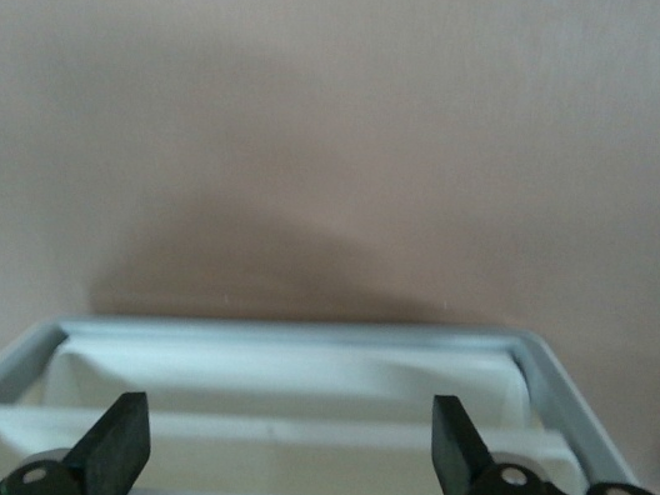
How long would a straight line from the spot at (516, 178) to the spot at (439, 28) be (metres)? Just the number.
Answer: 0.081
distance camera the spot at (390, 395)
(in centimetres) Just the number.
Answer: 26.6
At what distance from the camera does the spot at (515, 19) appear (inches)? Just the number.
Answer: 8.4
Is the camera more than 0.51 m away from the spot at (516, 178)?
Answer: No.
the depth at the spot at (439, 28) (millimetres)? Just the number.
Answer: 218
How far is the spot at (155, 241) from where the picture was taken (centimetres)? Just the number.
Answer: 27.1
